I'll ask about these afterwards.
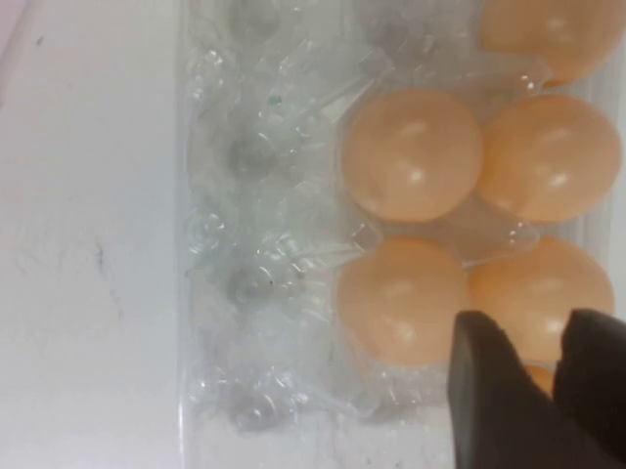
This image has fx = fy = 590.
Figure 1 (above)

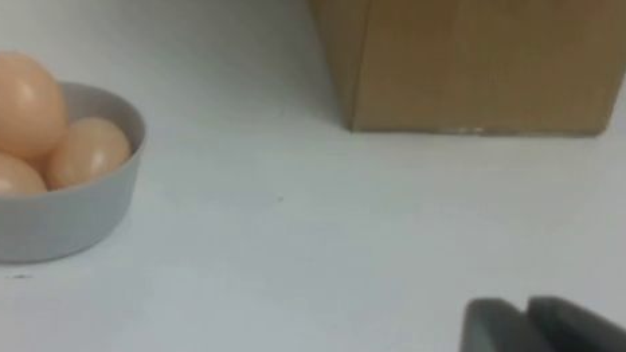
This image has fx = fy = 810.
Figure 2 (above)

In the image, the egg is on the left.
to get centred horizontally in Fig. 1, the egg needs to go left.
